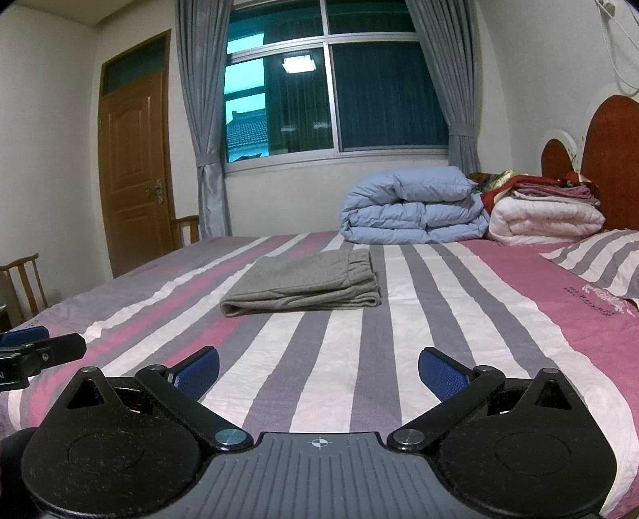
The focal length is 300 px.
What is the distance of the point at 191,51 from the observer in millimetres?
1748

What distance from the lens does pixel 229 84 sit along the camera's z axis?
1.973 metres

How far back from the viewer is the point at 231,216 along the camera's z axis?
6.926 ft

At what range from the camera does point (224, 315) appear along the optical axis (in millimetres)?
549

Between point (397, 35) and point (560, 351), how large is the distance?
2.304 meters

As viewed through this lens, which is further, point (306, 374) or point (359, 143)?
point (359, 143)

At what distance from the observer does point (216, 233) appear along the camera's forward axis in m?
2.006

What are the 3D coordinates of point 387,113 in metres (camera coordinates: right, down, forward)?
(0.467, -1.018, 1.897)

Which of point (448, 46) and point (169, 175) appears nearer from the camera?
point (448, 46)

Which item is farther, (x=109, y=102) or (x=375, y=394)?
(x=109, y=102)

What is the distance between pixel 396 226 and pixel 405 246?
0.308 feet

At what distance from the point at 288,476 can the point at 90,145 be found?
3123 mm

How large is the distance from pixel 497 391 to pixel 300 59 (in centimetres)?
236.4

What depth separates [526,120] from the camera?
4.696 ft

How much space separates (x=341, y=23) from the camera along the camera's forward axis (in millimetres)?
1771

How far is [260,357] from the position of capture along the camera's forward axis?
1.278 ft

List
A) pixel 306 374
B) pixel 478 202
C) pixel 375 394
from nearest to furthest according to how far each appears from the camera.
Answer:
pixel 375 394 → pixel 306 374 → pixel 478 202

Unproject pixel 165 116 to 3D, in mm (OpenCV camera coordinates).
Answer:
(-1202, -1142, 1970)

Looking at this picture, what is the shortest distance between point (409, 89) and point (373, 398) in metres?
2.137

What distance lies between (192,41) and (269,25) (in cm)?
60.4

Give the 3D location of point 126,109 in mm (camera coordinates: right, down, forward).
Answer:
(-1648, -1320, 1974)

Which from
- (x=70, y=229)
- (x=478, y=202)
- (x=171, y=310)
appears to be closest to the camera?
(x=171, y=310)

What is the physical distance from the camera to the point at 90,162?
2.088 m
